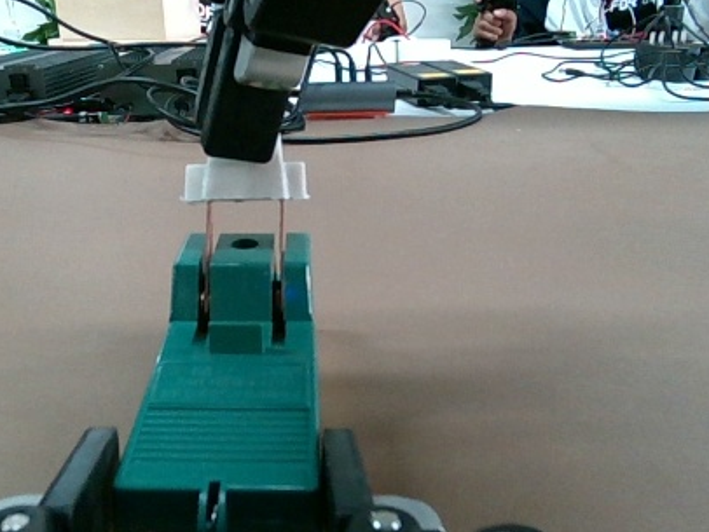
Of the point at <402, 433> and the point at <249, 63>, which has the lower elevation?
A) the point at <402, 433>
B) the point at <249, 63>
A
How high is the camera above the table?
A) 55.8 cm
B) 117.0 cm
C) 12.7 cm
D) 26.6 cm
C
